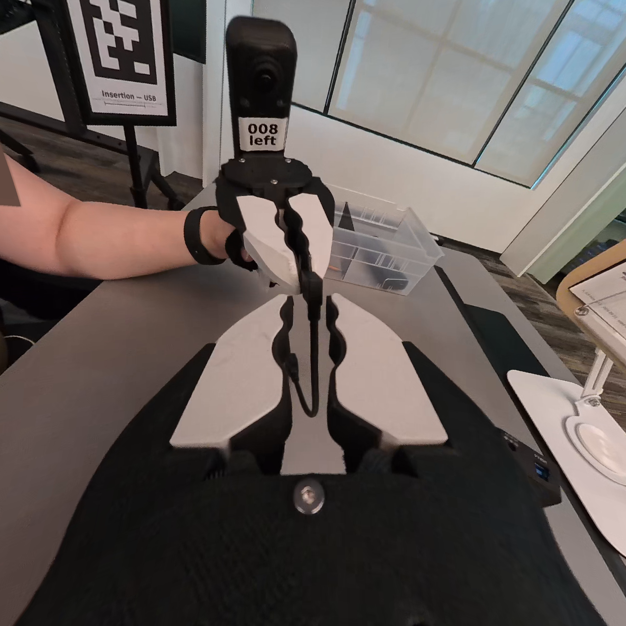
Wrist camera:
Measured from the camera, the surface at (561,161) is 2.53 metres away.
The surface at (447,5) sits 1.96 metres from the camera.
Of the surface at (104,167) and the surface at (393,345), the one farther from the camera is the surface at (104,167).
